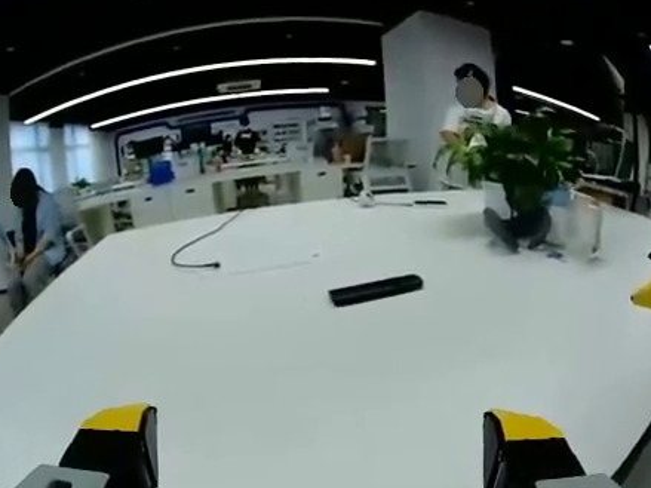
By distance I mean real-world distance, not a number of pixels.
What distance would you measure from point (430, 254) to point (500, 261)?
0.14m

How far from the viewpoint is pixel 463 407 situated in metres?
0.24

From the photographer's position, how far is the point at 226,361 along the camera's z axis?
1.092 feet

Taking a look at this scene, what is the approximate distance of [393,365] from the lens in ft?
1.03

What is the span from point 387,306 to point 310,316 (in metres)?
0.11

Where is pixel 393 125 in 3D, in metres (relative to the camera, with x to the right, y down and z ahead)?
(0.808, -1.414, 3.491)

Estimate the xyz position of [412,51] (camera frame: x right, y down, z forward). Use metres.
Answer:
(0.931, -2.073, 2.815)

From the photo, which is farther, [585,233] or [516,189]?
[516,189]

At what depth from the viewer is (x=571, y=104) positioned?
3.08m

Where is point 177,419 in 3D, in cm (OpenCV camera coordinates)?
(-14.3, 16.6, 24.3)

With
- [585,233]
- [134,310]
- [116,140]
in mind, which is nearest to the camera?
[134,310]

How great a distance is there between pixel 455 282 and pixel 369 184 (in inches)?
94.29

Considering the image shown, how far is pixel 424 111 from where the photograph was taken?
288.3 centimetres

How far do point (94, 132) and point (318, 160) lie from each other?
3.82m

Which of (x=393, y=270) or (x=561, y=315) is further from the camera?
(x=393, y=270)

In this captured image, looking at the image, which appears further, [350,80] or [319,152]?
[350,80]

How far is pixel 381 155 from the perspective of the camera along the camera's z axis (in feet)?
9.48

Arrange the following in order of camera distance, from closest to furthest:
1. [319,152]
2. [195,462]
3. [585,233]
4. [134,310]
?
[195,462] < [134,310] < [585,233] < [319,152]

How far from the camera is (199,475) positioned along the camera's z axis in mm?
185

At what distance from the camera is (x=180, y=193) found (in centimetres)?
243.0

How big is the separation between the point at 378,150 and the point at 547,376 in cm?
283.6

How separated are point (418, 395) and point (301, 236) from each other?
54.2 centimetres

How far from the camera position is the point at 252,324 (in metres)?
0.41
